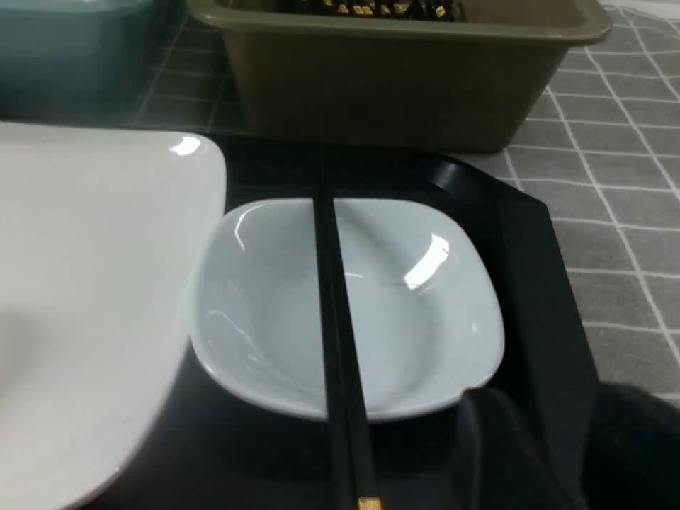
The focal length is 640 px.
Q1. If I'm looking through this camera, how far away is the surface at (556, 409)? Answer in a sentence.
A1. Relative to the camera, the surface at (556, 409) sits at a depth of 9.2 in.

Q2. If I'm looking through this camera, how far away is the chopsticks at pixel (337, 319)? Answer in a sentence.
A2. Relative to the camera, the chopsticks at pixel (337, 319) sits at a depth of 9.6 in.

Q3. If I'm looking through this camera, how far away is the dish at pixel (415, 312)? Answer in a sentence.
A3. Relative to the camera, the dish at pixel (415, 312) sits at a depth of 11.6 in.

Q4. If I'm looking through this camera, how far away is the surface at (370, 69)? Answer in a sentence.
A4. Relative to the camera, the surface at (370, 69) sits at a depth of 13.9 in.

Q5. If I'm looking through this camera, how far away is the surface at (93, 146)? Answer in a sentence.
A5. Relative to the camera, the surface at (93, 146) sits at a depth of 13.8 in.

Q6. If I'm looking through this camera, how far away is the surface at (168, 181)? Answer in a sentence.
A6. Relative to the camera, the surface at (168, 181) sits at a depth of 13.0 in.

